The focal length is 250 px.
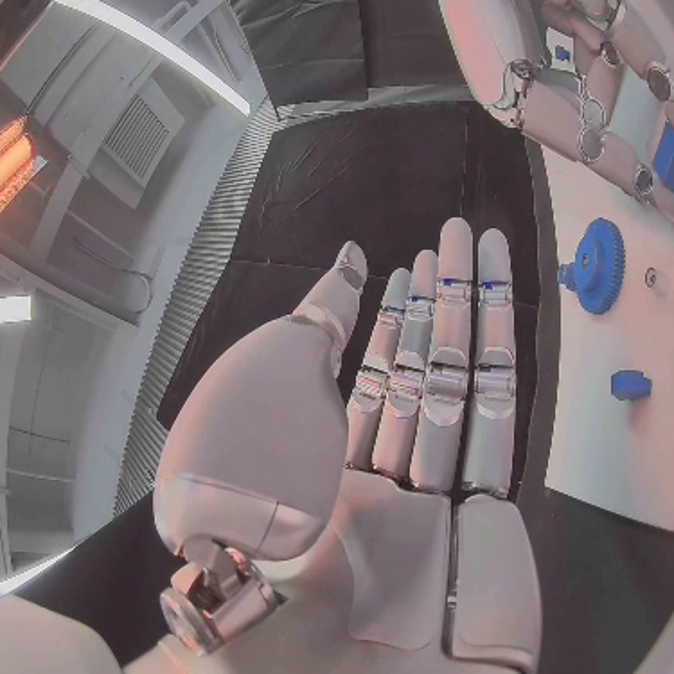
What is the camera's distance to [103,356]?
1221 mm

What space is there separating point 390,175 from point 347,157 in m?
0.24

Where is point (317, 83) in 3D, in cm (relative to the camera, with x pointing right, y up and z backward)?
(-8.8, 105.6, -99.7)

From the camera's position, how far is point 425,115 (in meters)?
0.85

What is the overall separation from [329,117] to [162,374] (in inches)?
58.15

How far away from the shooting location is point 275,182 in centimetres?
111.4

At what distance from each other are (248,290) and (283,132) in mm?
854

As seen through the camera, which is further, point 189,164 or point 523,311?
point 189,164

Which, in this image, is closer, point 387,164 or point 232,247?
point 387,164

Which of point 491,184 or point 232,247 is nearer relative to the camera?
point 491,184

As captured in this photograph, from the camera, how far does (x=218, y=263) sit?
1.19 meters

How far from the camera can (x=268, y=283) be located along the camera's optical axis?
95.8 cm

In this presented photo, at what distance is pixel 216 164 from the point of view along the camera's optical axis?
156.5 cm

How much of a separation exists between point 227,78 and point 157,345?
2.16 metres

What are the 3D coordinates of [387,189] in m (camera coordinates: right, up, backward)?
(0.191, 0.438, -0.831)

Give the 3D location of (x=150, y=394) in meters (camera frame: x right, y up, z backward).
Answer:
(-1.115, -0.286, -1.177)

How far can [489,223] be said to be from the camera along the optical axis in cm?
62.7

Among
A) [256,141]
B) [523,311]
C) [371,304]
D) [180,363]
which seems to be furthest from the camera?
[256,141]

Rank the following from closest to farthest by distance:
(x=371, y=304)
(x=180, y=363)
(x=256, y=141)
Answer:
1. (x=371, y=304)
2. (x=180, y=363)
3. (x=256, y=141)

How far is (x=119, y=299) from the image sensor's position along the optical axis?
1339 mm

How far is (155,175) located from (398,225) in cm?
198.6

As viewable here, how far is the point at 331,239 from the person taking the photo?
0.88 metres

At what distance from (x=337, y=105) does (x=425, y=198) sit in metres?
0.78
